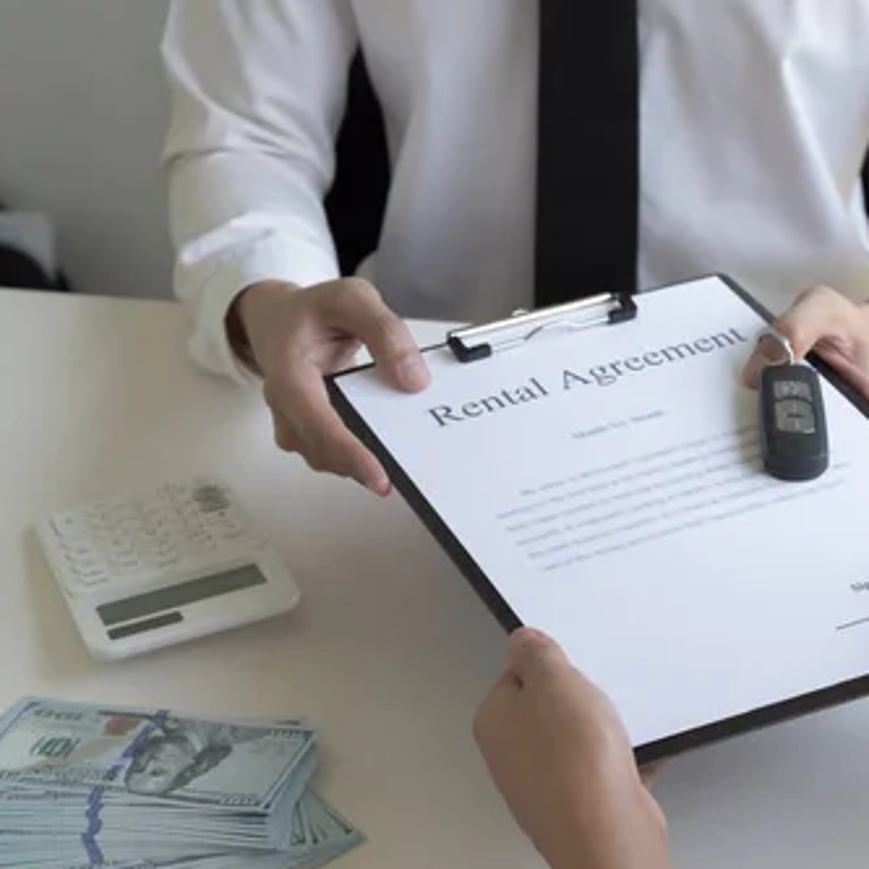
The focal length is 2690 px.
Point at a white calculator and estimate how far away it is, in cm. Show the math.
Position in the image: (165, 567)
Opposite edges: (50, 567), (288, 570)
Size in the image = sqrt((288 - 50)^2 + (570 - 567)^2) = 238 px
Actual size ≈ 11.5 cm
Distance from the camera = focal length * actual size / size in the image = 2690 * 11.5 / 238 = 130.0 cm
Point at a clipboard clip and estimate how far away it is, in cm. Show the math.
Position in the image: (538, 324)
Opposite edges: (447, 345), (635, 301)
Size in the image = sqrt((635 - 447)^2 + (345 - 301)^2) = 193 px
Actual size ≈ 9.6 cm
Distance from the camera = focal length * actual size / size in the image = 2690 * 9.6 / 193 = 133.8 cm
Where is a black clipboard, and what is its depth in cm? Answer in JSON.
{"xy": [750, 718], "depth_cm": 110.8}
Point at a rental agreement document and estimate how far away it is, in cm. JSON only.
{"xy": [682, 523], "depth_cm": 120.4}
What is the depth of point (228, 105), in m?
1.595
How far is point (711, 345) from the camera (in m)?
1.323
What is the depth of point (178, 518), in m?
1.342
